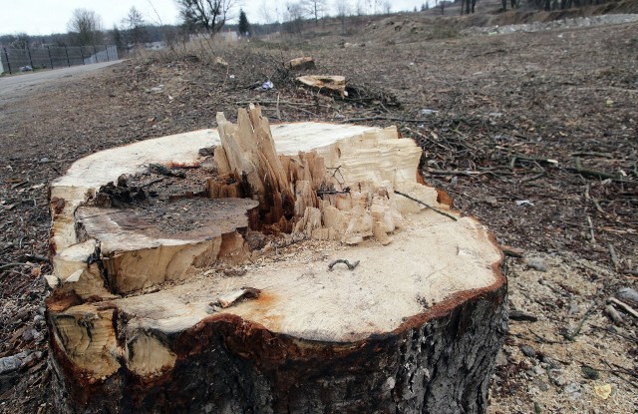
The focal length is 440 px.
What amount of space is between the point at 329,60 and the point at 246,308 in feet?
34.1

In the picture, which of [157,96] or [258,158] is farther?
[157,96]

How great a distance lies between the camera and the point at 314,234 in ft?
5.15

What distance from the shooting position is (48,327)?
1248mm

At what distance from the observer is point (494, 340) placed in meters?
1.45

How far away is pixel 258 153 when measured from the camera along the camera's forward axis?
1797 mm

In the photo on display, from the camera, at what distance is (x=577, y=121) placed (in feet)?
16.3

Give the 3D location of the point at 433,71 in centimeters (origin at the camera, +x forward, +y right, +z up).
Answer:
(884, 228, 271)

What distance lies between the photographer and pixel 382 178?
6.40 feet

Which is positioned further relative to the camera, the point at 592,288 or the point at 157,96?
the point at 157,96

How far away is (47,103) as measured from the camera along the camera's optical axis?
7.58 m

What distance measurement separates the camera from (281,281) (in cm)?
131

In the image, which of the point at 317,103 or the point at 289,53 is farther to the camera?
the point at 289,53

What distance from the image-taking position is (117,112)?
6.41 meters

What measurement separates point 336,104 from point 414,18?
73.7ft

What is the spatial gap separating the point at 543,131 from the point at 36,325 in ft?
15.7

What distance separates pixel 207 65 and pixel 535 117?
5.63 metres

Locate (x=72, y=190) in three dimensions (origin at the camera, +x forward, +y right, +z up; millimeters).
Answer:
(1836, -1022, 70)

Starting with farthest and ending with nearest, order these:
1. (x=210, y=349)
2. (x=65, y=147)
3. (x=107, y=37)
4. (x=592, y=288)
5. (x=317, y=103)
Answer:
(x=107, y=37), (x=317, y=103), (x=65, y=147), (x=592, y=288), (x=210, y=349)

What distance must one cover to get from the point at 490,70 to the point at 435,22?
15.7 metres

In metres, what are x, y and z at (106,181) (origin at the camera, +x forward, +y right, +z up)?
(1.96, -0.94, 0.11)

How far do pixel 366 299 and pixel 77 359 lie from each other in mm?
766

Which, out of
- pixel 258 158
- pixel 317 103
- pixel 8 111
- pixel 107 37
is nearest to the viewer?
pixel 258 158
